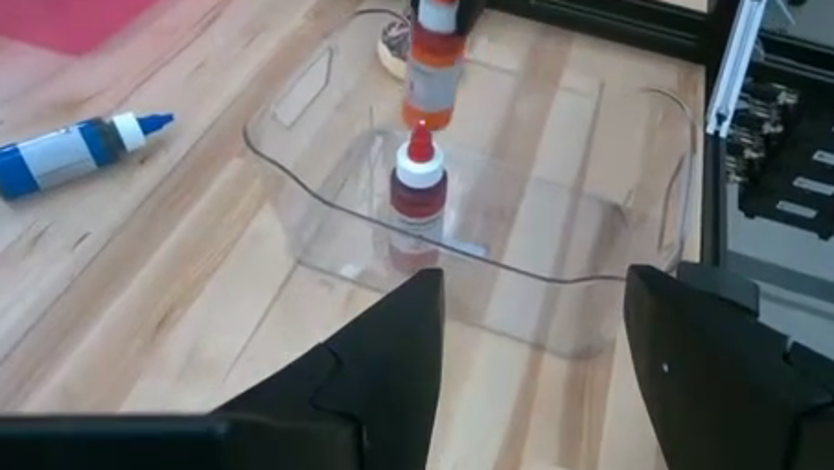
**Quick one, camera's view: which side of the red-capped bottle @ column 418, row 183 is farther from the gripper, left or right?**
Left

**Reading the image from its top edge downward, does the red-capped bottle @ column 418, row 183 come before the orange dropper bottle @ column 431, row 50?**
No

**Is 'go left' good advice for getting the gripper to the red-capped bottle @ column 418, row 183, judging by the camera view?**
Yes

